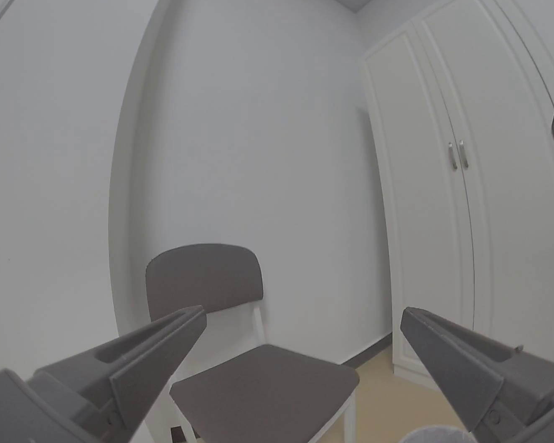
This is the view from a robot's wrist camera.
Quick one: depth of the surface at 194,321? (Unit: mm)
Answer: 89 mm
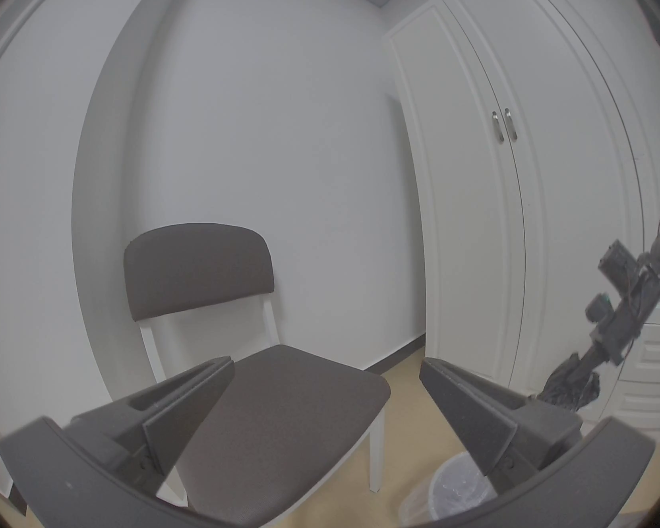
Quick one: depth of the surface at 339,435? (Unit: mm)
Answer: 250 mm
